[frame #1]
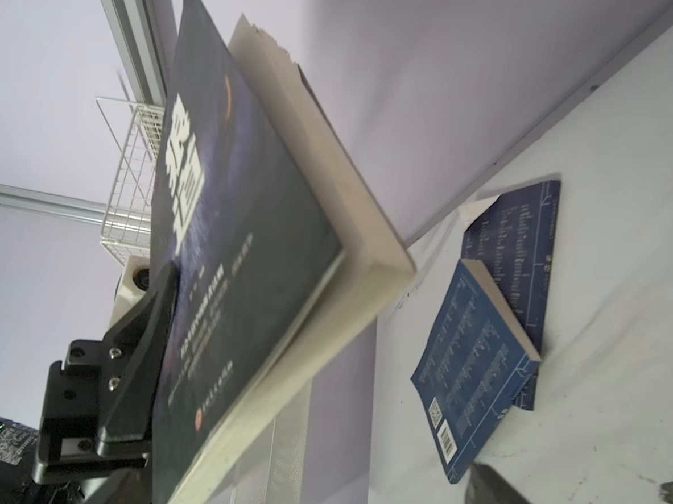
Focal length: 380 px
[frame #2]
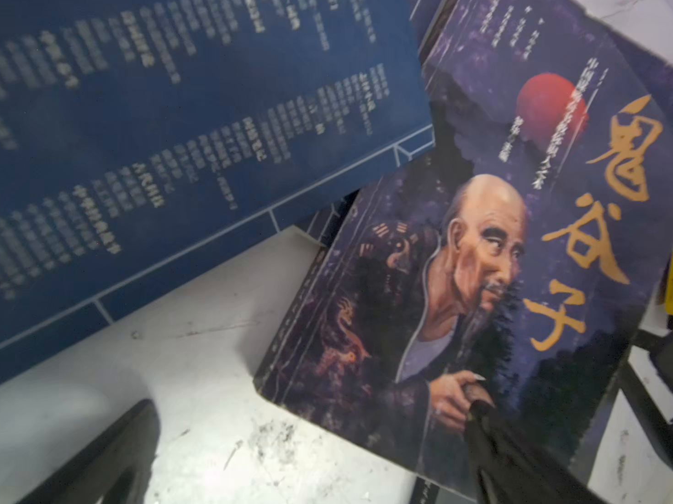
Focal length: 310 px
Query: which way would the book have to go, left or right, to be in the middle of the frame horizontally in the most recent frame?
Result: Left.
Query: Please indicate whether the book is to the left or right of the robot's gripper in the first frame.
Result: Right.
